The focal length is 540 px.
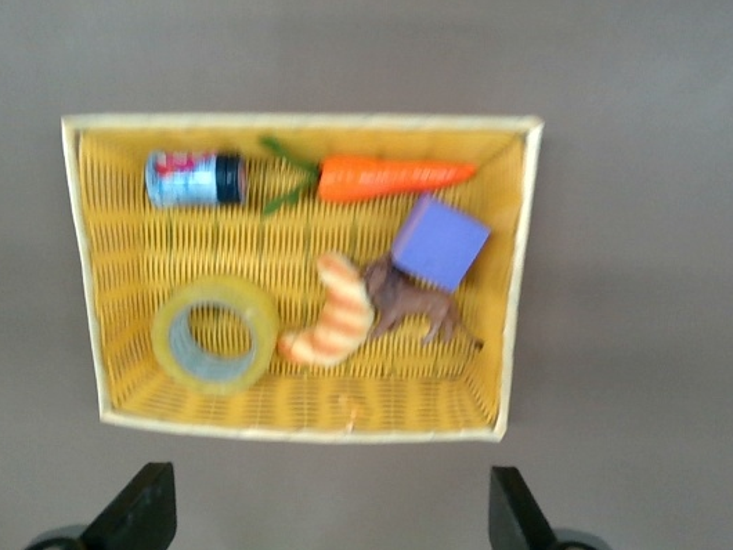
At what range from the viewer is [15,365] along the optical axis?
0.56 meters

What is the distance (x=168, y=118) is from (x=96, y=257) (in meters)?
0.14

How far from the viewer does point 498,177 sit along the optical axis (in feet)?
1.55

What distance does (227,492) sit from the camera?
0.59 m

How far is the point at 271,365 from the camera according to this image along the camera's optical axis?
1.813 feet

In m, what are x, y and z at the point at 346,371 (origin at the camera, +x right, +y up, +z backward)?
(-0.020, -0.099, -0.549)

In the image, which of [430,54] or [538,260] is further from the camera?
[538,260]

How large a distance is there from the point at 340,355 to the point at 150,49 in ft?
1.08

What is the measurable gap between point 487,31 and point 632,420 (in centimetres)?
42.1

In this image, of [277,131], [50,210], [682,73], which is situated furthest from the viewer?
[50,210]

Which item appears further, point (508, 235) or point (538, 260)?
point (538, 260)

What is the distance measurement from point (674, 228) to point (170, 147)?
47.3 centimetres

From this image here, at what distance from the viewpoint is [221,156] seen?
0.46 meters

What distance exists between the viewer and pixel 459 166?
1.578ft

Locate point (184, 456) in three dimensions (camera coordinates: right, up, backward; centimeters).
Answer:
(-19.9, -19.9, -58.3)

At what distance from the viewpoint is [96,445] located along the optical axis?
0.58 meters

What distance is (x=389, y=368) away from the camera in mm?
546

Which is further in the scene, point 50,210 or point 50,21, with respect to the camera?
point 50,210

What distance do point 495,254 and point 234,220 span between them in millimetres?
247

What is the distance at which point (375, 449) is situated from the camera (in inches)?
22.69

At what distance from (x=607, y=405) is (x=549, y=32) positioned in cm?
37.5

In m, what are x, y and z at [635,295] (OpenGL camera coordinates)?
(0.268, -0.020, -0.528)

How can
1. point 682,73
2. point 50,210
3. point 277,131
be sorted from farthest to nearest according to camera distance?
point 50,210
point 682,73
point 277,131
